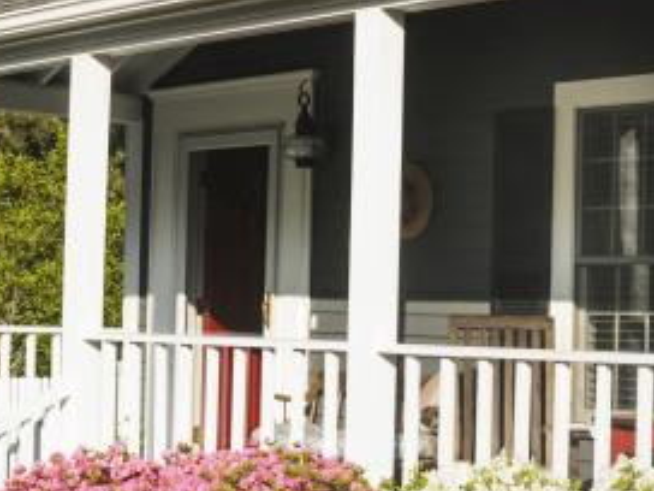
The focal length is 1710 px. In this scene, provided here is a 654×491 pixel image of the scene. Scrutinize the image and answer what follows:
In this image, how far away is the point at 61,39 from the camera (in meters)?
7.84

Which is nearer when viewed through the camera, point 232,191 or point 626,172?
point 626,172

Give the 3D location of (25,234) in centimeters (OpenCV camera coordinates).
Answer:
(-359, -13, 2011)

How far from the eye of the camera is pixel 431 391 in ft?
28.5

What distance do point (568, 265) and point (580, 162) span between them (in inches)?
19.3

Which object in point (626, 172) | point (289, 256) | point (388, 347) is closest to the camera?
point (388, 347)

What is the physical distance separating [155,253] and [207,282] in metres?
0.36

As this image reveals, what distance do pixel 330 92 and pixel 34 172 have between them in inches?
493

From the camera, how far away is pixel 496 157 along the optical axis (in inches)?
331

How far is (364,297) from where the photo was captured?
639cm

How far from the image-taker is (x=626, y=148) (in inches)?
315

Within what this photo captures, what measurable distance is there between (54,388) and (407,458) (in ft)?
7.95

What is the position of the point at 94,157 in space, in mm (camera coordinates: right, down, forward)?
(-1055, -399, 7698)

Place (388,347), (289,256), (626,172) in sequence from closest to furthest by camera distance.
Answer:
1. (388,347)
2. (626,172)
3. (289,256)

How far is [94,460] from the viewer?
5.82 metres

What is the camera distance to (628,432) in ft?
24.3

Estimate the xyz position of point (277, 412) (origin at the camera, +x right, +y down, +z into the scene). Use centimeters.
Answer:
(-25, 82, 843)

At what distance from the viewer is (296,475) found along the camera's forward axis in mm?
5632

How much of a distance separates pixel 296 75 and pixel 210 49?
782 mm

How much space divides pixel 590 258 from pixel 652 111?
73 centimetres

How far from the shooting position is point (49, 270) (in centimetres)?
2007

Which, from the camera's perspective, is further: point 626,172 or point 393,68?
point 626,172
